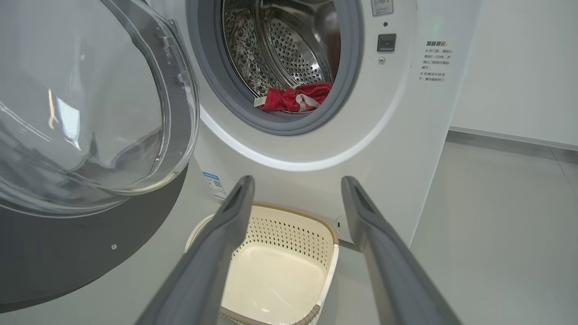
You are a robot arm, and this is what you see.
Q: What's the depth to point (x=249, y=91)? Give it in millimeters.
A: Somewhere near 503 millimeters.
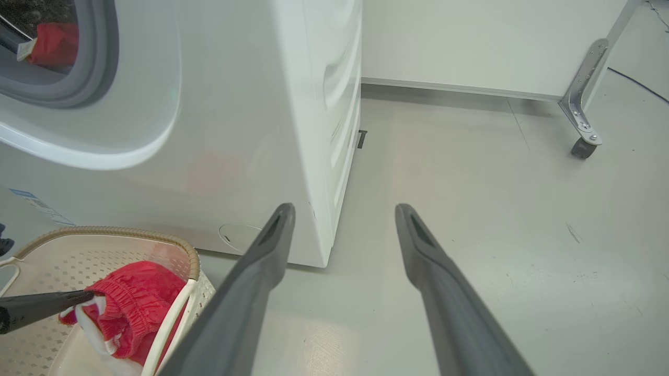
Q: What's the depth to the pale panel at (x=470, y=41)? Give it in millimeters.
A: Somewhere near 622 millimeters.
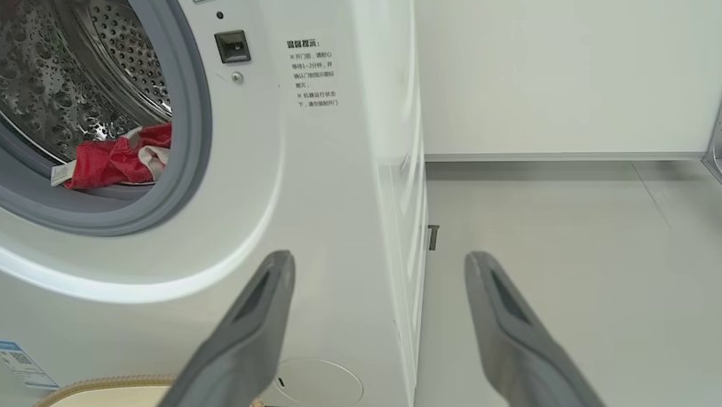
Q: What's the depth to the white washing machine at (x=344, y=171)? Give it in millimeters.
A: Somewhere near 324 millimeters.
